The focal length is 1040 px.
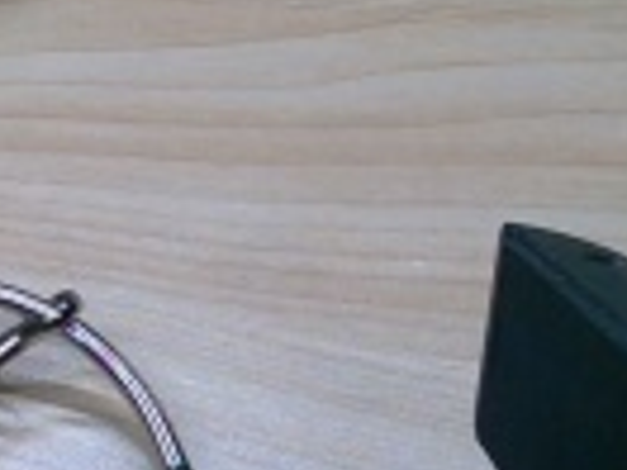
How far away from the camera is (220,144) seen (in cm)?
19.8

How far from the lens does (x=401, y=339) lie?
16.5 centimetres

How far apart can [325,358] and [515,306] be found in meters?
0.066

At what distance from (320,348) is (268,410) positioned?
0.014m

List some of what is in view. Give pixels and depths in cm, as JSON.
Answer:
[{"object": "light wooden table", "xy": [615, 2], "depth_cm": 22.3}]

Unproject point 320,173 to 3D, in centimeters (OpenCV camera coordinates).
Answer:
(0.1, -1.1, 19.2)

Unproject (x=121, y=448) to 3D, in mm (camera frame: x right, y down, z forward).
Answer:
(-29, 32, 152)

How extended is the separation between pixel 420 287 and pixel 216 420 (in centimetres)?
4.1

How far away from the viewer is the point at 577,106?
7.91 inches

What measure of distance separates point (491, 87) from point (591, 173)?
0.093 feet

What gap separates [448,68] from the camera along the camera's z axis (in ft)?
0.691

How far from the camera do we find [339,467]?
5.89 inches

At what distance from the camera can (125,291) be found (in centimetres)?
17.3

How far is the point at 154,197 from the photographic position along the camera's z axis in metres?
0.189

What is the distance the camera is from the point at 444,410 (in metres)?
0.156
